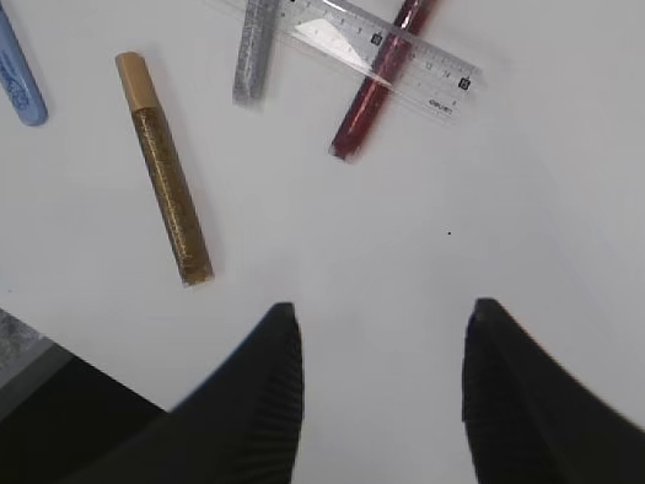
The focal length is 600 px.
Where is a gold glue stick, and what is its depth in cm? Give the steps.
Position in the image: (159, 152)
Opposite edges: (129, 53), (200, 282)
Size in pixels = √((200 − 129)² + (282 − 53)²) = 240 px
True size ≈ 12.9 cm
Distance = focal length × true size ÷ size in pixels = 600 × 12.9 ÷ 240 = 32.2 cm
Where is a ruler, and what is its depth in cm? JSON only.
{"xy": [435, 82], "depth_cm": 30.1}
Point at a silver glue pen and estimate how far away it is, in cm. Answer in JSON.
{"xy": [252, 86], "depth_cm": 31.8}
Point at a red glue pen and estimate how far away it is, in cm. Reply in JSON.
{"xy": [413, 15], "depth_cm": 30.5}
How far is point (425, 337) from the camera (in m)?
0.315
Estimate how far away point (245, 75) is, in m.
0.317
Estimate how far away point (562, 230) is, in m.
0.306
